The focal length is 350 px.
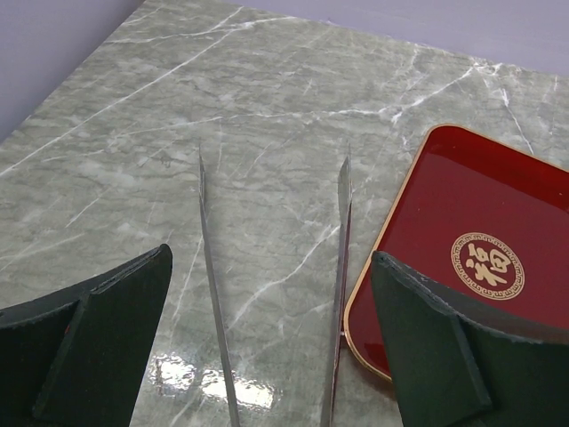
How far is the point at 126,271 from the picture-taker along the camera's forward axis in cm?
11.1

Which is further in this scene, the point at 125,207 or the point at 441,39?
the point at 441,39

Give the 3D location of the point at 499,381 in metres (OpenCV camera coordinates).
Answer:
(0.038, 0.029, 0.061)

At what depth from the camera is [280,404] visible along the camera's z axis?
0.197 m

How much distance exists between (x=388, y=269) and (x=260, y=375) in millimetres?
122

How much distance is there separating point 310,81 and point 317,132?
0.257ft

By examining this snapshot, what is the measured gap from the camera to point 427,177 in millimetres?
304

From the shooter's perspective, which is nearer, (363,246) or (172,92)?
(363,246)

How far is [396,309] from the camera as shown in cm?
11.5

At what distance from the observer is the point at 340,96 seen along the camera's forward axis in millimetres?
359

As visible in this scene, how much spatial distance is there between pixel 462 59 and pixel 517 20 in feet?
0.209

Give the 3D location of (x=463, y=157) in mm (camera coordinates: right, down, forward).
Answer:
(167, -54, 319)

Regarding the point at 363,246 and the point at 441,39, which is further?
the point at 441,39

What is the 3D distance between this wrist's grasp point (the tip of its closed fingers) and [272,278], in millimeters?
94

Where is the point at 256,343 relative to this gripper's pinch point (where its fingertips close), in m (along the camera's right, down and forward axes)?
(-0.011, 0.061, 0.065)

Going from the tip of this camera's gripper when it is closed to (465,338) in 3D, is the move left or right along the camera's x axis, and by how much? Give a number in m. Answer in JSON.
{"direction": "right", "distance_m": 0.044}

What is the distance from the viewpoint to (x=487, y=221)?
0.925ft

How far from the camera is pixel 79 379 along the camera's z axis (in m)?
0.084

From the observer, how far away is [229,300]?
8.99 inches

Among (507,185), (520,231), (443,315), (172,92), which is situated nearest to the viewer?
(443,315)

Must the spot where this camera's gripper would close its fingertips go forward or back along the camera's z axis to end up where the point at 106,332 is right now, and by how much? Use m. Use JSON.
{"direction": "back", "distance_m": 0.054}

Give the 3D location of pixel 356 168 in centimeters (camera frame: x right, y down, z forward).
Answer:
(6.4, -4.1, 30.4)

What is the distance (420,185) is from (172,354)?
9.13 inches

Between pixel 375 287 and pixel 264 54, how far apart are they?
329 mm

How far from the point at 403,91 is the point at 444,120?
0.055 metres

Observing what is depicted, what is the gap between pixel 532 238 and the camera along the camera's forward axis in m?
0.277

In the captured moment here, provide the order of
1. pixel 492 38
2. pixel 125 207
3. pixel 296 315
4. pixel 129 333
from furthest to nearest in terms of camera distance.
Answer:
pixel 492 38 > pixel 125 207 > pixel 296 315 > pixel 129 333
